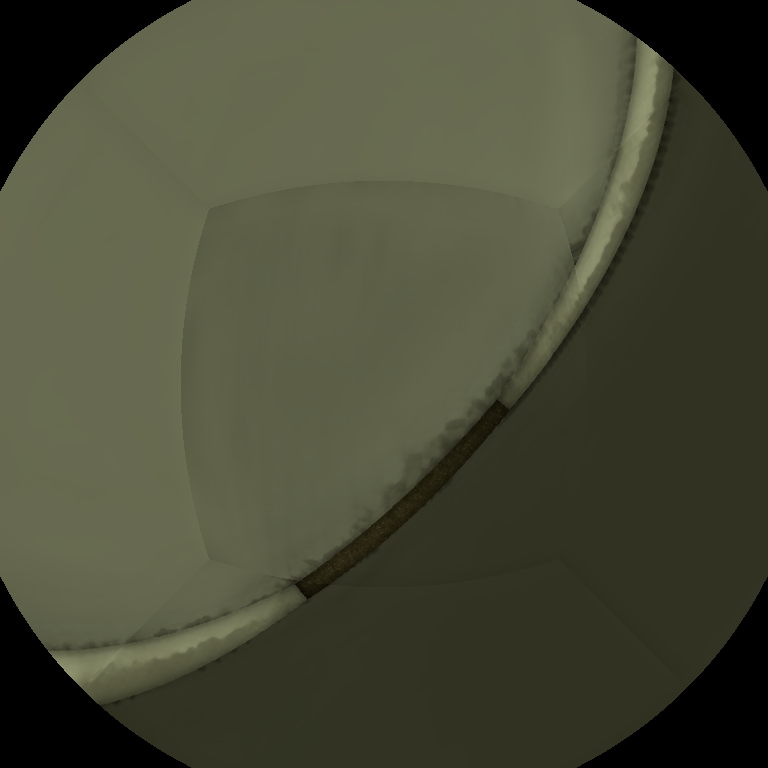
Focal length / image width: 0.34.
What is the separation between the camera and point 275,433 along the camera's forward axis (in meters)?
0.116

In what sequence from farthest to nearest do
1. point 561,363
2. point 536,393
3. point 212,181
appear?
1. point 536,393
2. point 561,363
3. point 212,181

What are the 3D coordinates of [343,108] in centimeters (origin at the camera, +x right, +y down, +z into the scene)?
(-1.1, -7.2, 3.9)

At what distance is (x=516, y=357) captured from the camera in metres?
0.749

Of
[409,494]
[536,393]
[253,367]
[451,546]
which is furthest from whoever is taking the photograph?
[409,494]

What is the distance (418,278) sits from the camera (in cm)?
11.7

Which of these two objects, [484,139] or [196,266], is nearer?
[196,266]

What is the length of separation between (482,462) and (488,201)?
1.251 ft

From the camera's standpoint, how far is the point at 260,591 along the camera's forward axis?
0.455 metres

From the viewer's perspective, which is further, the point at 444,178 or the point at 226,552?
the point at 226,552

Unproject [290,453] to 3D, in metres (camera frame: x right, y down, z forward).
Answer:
(-0.054, 0.040, 0.139)

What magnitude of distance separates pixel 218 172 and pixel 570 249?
0.600 m

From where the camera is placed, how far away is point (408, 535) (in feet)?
1.275

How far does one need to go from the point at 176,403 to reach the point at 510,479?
168 millimetres

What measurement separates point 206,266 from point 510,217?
0.589 feet

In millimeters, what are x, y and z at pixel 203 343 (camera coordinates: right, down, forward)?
(-52, -12, 62)

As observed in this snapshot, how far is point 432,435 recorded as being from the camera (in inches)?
18.34

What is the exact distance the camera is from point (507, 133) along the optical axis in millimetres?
76

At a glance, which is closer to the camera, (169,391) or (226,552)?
(169,391)

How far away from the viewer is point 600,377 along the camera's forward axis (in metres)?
0.100

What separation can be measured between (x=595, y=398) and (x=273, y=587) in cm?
85.7

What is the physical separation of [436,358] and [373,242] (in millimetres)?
137

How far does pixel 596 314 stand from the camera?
0.262 metres
